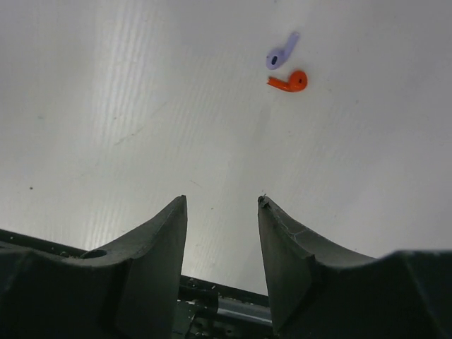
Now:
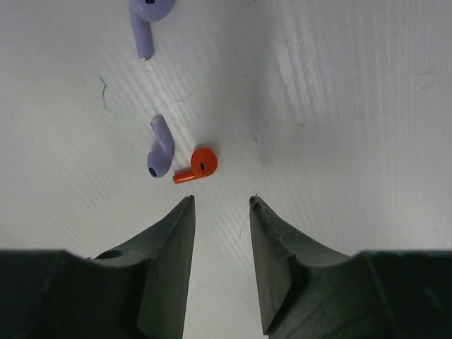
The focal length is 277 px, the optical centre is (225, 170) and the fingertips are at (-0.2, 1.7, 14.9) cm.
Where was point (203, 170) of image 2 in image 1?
[299, 83]
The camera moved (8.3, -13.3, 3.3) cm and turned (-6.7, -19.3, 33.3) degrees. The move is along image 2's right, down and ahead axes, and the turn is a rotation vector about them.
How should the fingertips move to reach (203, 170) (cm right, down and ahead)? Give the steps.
In image 1: (299, 83)
Lens distortion: small
Without the rotation = (299, 83) rotated by (6.7, 19.3, -33.3) degrees = (328, -28)
Shift in y = -28 - 170 = -198 px
Pixels from centre = -28 - 170 = -198 px
Depth = (focal length * move down - pixels from centre * move ahead) / shift = (277 * (-13.3) - (-198) * 3.3) / (-198) = (-3684.1 - (-653.4)) / (-198) = -3030.7 / (-198) = 15.3 cm
Right of the camera = (x - centre x) * depth / focal length = (203 - 225) * 15.3 / 277 = -1.2 cm
Down from the camera = (y - centre y) * depth / focal length = (170 - 170) * 15.3 / 277 = 0.0 cm
From the fingertips = (right, down, depth) - fingertips = (-1.2, 0.0, 15.3) - (-0.2, 1.7, 14.9) = (-1.0, -1.7, 0.4) cm
Between the fingers? no
